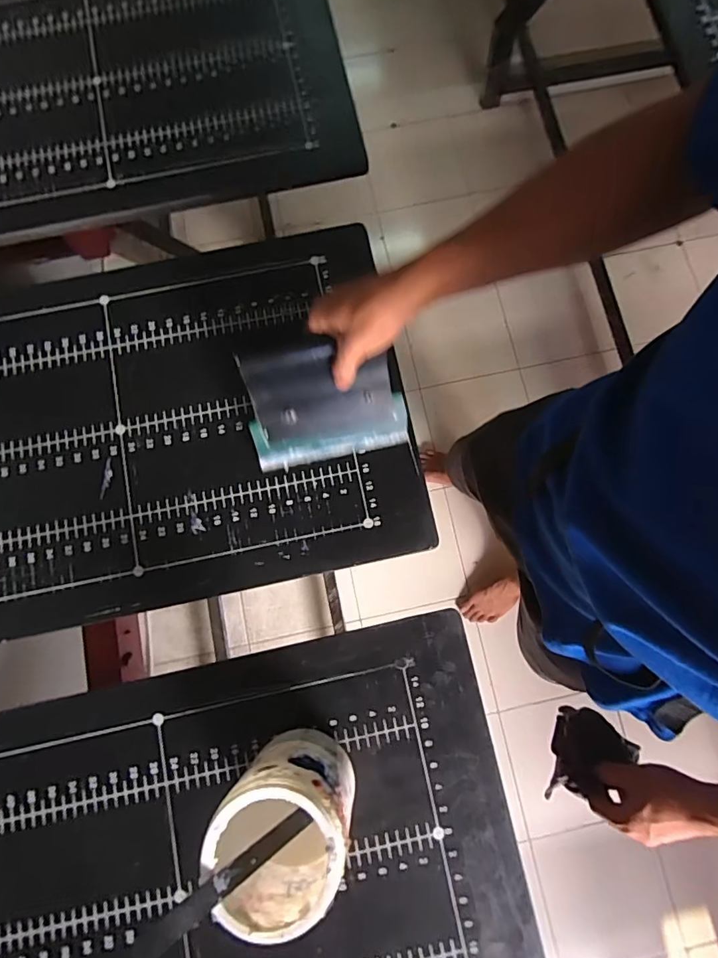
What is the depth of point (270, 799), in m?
0.361
